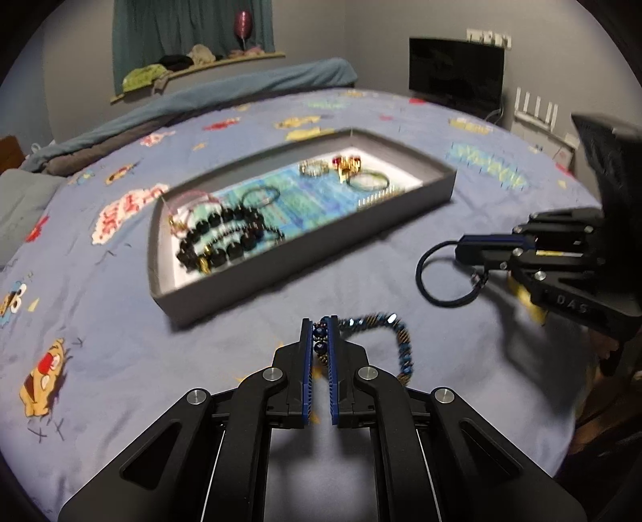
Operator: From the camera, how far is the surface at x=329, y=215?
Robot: The surface at x=329, y=215 sits 232 millimetres from the camera.
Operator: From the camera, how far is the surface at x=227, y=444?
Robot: The surface at x=227, y=444 sits 45 millimetres from the camera.
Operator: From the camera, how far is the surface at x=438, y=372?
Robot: The surface at x=438, y=372 sits 125 millimetres from the camera.
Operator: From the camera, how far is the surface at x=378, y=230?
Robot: The surface at x=378, y=230 sits 201 millimetres from the camera.
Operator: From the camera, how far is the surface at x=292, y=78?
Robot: The surface at x=292, y=78 sits 940 millimetres from the camera.
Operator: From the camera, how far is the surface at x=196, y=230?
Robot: The surface at x=196, y=230 sits 223 millimetres from the camera.
